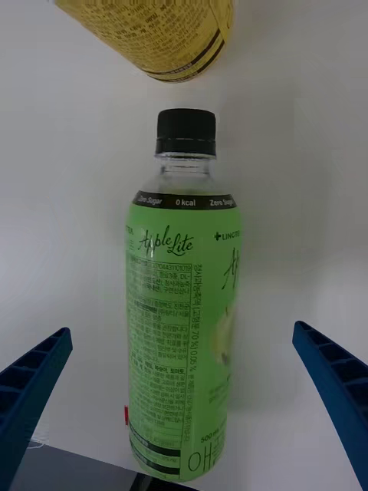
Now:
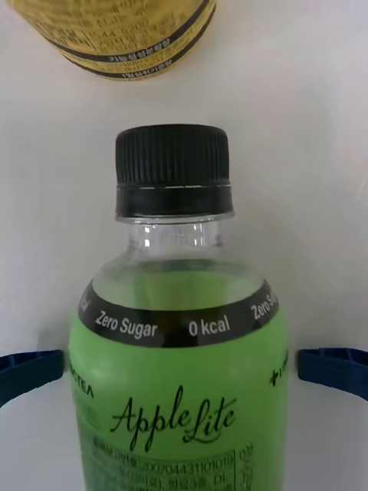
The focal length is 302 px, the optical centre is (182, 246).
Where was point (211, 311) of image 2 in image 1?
[188, 196]
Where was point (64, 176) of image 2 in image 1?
[135, 137]
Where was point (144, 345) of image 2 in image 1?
[155, 207]
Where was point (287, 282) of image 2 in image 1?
[263, 214]
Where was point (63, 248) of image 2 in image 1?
[130, 181]
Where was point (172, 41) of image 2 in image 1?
[193, 63]
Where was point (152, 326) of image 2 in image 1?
[160, 200]
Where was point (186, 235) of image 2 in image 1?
[185, 164]
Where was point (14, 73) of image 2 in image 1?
[114, 77]
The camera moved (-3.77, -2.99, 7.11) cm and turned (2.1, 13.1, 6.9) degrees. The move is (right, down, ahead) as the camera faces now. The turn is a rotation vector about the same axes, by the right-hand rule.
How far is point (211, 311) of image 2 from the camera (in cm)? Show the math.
In image 1: (188, 196)
Lens distortion: small
Without the rotation = (188, 196) rotated by (-2.1, -13.1, -6.9) degrees = (113, 210)
Parallax in y = 210 − 311 = -101 px
Pixels from centre = 210 − 246 = -36 px
Depth = (focal length × move down − pixels from centre × move ahead) / parallax = (302 × (-2.99) − (-36) × 7.11) / (-101) = (-902.98 − (-255.96)) / (-101) = -647.02 / (-101) = 6.4 cm
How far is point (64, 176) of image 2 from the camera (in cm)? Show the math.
In image 1: (135, 137)
Lens distortion: small
Without the rotation = (135, 137) rotated by (-2.1, -13.1, -6.9) degrees = (48, 153)
Parallax in y = 153 − 176 = -23 px
Pixels from centre = 153 − 246 = -93 px
Depth = (focal length × move down − pixels from centre × move ahead) / parallax = (302 × (-2.99) − (-93) × 7.11) / (-23) = (-902.98 − (-661.23)) / (-23) = -241.75 / (-23) = 10.5 cm
